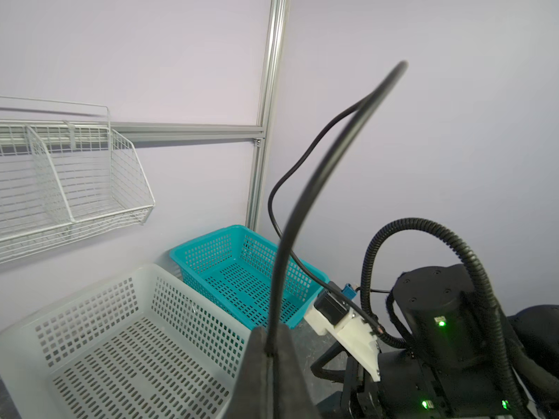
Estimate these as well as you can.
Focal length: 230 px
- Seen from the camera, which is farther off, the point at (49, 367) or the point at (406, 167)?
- the point at (406, 167)
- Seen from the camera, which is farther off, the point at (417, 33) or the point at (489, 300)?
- the point at (417, 33)
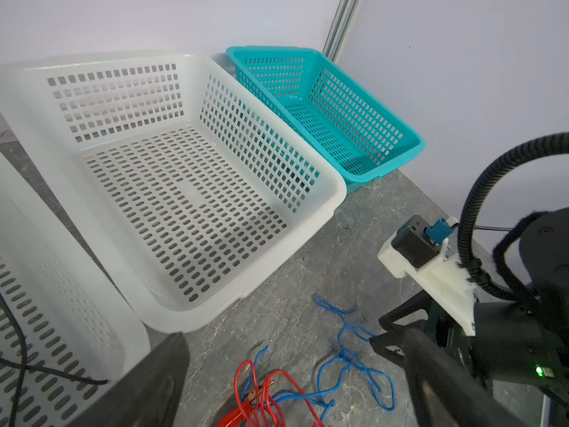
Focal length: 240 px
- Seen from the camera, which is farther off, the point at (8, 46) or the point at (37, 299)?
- the point at (8, 46)
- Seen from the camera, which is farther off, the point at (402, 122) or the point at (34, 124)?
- the point at (402, 122)
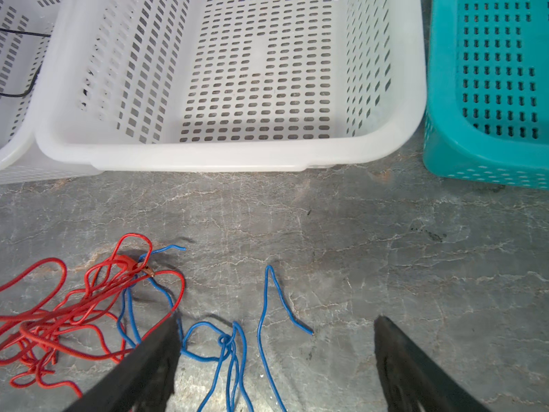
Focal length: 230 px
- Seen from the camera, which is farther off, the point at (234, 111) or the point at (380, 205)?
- the point at (234, 111)
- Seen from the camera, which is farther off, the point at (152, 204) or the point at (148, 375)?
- the point at (152, 204)
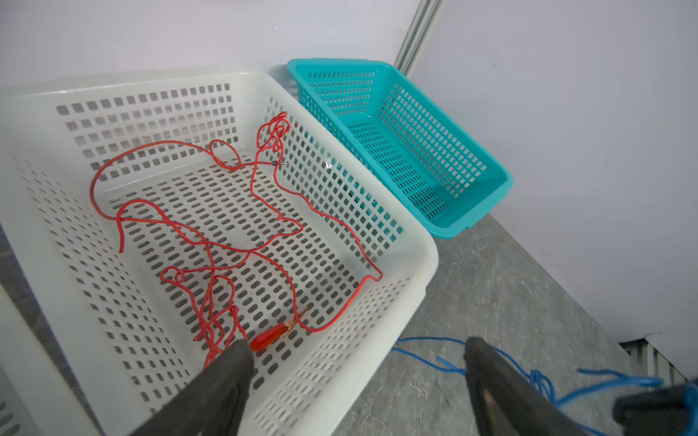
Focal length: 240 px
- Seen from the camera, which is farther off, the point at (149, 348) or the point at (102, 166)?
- the point at (102, 166)
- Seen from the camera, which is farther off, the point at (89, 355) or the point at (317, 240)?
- the point at (317, 240)
